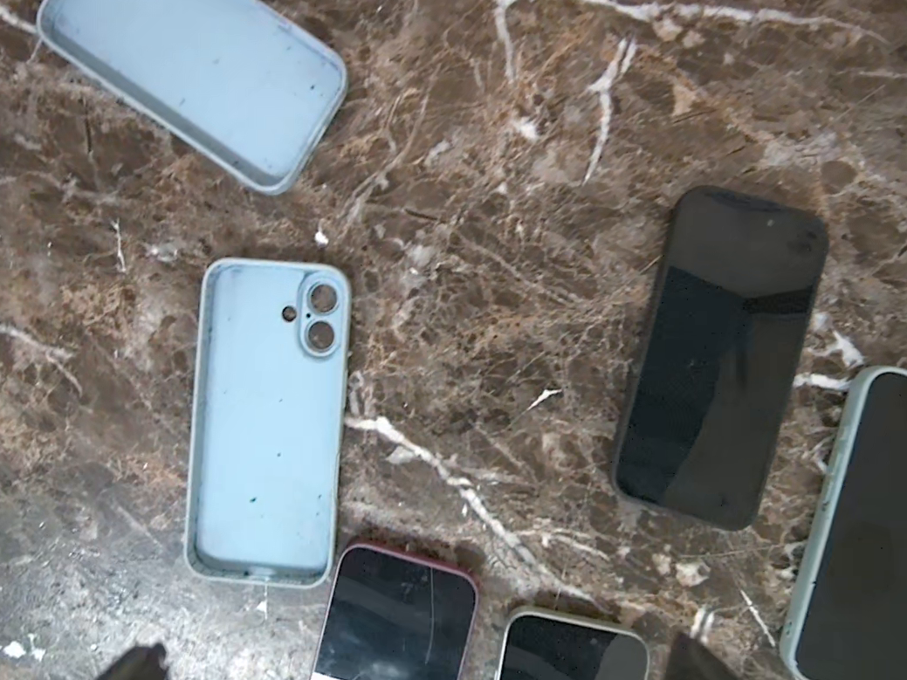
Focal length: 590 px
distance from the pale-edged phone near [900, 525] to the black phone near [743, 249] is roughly 0.146 m
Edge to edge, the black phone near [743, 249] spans 0.075 m.
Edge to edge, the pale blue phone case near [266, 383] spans 0.075 m.
